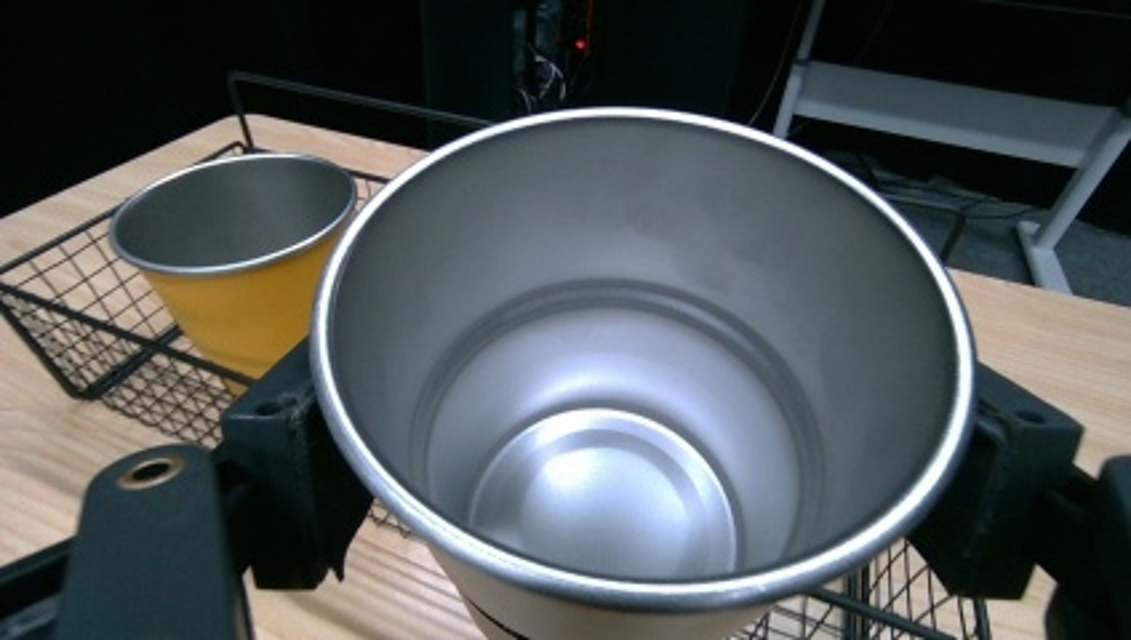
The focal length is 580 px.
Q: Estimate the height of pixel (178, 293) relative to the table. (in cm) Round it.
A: 10
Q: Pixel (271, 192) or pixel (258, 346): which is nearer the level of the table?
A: pixel (258, 346)
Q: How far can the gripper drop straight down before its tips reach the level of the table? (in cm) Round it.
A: 15
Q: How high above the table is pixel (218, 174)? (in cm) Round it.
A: 11
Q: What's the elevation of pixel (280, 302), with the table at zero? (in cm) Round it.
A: 9
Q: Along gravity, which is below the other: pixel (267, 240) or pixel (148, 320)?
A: pixel (148, 320)
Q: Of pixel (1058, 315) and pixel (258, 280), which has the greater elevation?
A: pixel (258, 280)
